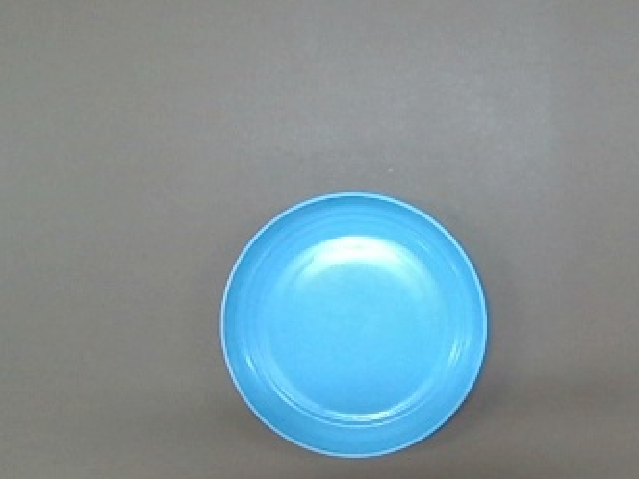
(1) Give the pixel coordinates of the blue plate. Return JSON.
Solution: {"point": [353, 322]}
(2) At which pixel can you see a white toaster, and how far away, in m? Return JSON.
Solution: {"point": null, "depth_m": null}
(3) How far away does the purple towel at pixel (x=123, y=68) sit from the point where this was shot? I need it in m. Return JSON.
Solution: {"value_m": null}
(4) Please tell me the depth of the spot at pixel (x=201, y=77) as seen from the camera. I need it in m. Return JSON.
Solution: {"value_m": 0.590}
